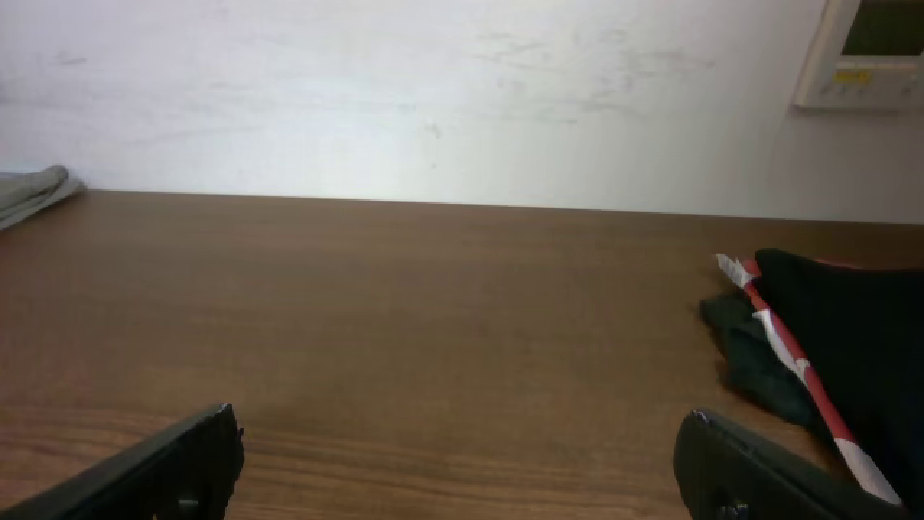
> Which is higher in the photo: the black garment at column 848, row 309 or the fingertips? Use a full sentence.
The black garment at column 848, row 309 is higher in the photo.
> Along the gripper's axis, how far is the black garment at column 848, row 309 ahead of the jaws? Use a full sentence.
Along the tool axis, the black garment at column 848, row 309 sits beyond the tool tip by 24.5 centimeters.
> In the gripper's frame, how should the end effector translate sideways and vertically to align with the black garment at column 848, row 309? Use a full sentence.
The sideways and vertical offset from the gripper's axis to the black garment at column 848, row 309 is 30.5 centimeters right and 11.7 centimeters down.
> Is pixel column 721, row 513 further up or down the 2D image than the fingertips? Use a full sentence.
In the 2D image, pixel column 721, row 513 appears further down.
